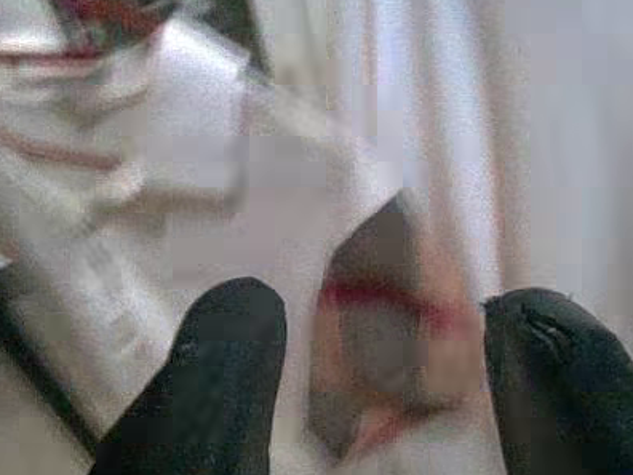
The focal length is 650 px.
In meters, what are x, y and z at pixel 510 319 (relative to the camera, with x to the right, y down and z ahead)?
(0.025, 0.011, 0.084)

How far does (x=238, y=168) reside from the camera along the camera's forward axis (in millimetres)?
315

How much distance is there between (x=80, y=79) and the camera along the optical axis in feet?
1.119

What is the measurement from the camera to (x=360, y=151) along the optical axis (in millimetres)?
281

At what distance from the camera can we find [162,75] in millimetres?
303

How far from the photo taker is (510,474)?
0.288 feet

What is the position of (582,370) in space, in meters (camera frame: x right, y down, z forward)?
(0.029, 0.015, 0.070)

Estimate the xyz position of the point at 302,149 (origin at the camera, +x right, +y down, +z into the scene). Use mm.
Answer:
(-6, -39, 292)

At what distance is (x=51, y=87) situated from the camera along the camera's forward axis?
35.3cm

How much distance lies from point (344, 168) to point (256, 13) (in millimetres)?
675

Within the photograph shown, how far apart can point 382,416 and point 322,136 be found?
18.4 cm

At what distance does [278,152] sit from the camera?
29.9 cm

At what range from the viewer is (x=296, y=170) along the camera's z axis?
300 mm

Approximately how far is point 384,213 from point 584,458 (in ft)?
0.742

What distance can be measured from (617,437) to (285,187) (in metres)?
0.254

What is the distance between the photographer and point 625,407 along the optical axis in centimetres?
6.4
